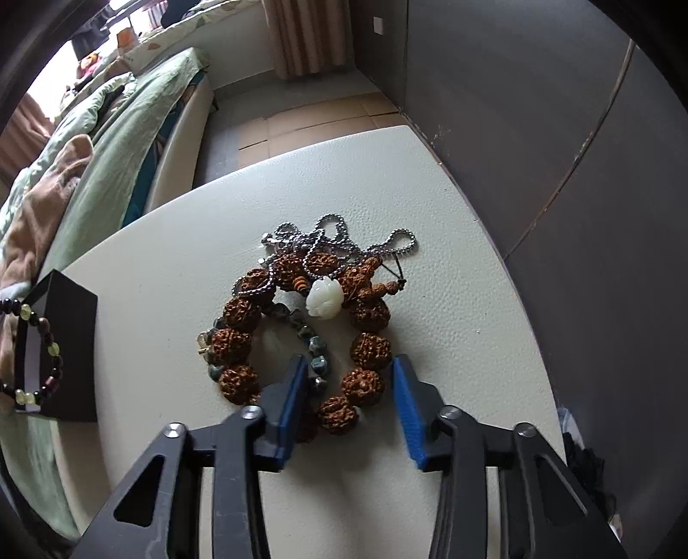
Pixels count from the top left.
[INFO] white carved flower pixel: [324, 297]
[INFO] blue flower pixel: not in the image
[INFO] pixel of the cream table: [172, 280]
